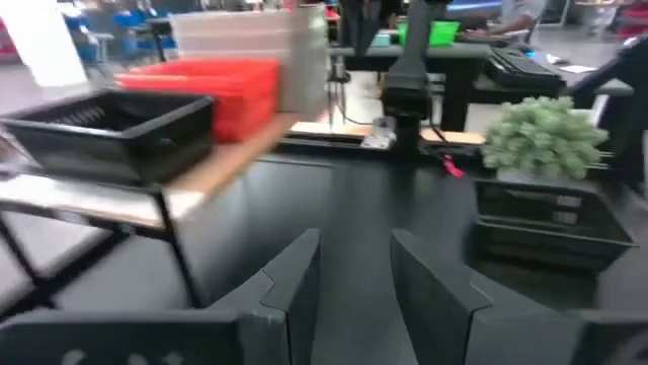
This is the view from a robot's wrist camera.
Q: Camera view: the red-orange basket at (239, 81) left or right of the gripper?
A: Left.
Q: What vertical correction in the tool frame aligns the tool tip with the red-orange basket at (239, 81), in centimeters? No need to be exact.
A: Looks like 4 centimeters up.
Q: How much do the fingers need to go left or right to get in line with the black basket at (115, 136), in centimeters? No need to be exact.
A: Roughly 17 centimeters to the left for the black basket at (115, 136).
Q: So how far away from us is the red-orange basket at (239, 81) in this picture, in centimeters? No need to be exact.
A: It's about 33 centimeters away.
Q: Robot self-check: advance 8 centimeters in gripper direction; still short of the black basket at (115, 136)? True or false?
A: true
